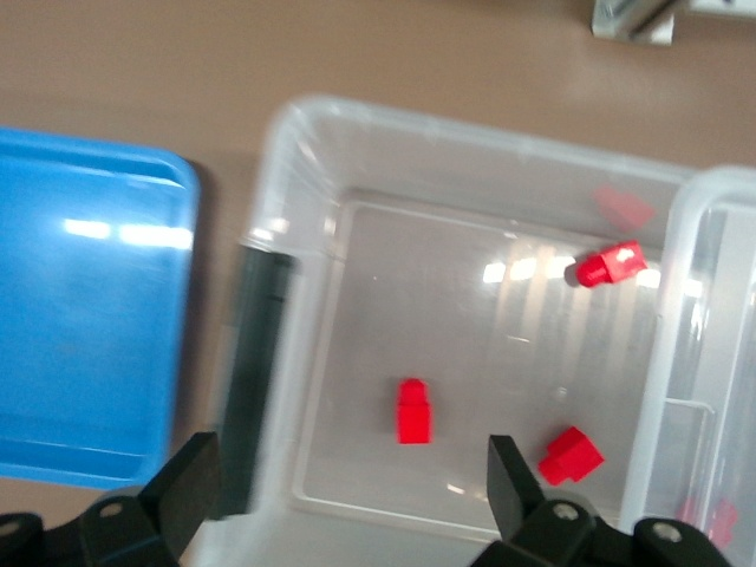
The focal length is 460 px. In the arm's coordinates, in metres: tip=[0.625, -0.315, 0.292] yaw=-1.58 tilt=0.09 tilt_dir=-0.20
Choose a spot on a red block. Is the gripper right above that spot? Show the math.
Red block: pixel (414, 408)
Where the gripper would land: (367, 350)
Gap right in the image ≈ 0.043 m
Gap up in the image ≈ -0.050 m
Image right, in the arm's axes = (cos(yaw), sin(yaw)) = (cos(-1.58), sin(-1.58)) = (-0.009, -1.000)
Image up, in the arm's axes = (-sin(yaw), cos(yaw)) = (1.000, -0.009)
Move = gap right × image right + gap up × image up = 0.043 × (-0.009, -1.000) + (-0.050) × (1.000, -0.009) = (-0.050, -0.043) m
New position = tip + move = (0.625, -0.315) + (-0.050, -0.043) = (0.575, -0.358) m
Distance to move = √((-0.050)² + (-0.043)²) = 0.066 m
Lined up (within 0.02 m)? 0.066 ≥ 0.02, so no
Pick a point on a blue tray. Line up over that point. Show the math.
Blue tray: pixel (98, 215)
Where the gripper would land: (367, 350)
Gap right in the image ≈ -0.268 m
Gap up in the image ≈ 0.141 m
Image right, in the arm's axes = (cos(yaw), sin(yaw)) = (cos(-1.58), sin(-1.58)) = (-0.009, -1.000)
Image up, in the arm's axes = (-sin(yaw), cos(yaw)) = (1.000, -0.009)
Move = gap right × image right + gap up × image up = -0.268 × (-0.009, -1.000) + 0.141 × (1.000, -0.009) = (0.143, 0.267) m
New position = tip + move = (0.625, -0.315) + (0.143, 0.267) = (0.768, -0.048) m
Distance to move = √(0.143² + 0.267²) = 0.303 m
Lined up before moving (within 0.02 m)? 0.303 ≥ 0.02, so no
